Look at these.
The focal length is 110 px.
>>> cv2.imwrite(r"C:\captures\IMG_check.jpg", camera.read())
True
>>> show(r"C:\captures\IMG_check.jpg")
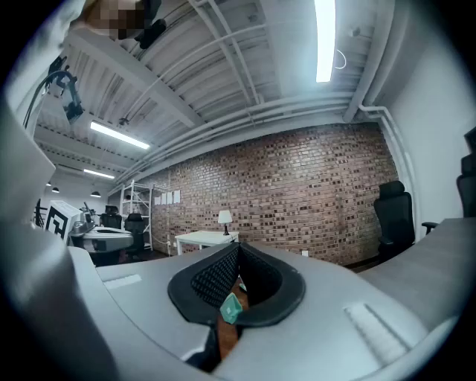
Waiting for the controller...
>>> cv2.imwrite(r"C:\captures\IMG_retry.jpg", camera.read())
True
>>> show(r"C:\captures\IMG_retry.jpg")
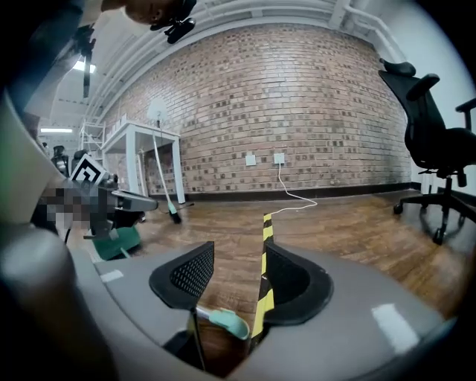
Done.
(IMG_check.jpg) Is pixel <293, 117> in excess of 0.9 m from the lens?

Yes.

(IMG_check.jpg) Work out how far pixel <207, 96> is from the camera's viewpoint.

1.61 m.

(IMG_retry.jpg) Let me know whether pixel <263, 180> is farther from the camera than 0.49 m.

Yes.

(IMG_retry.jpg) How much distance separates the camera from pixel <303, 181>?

0.93 m.

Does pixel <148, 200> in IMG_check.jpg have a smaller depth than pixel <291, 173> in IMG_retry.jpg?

No.

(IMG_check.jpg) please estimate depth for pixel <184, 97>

1.56 m.

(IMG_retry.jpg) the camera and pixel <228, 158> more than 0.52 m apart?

Yes.

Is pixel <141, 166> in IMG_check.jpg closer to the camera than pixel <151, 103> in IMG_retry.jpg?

No.

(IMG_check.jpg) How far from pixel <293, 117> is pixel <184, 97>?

2.03 m.

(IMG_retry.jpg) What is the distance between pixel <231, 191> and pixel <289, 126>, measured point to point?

0.82 m.

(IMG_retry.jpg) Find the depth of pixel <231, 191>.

1.09 m.

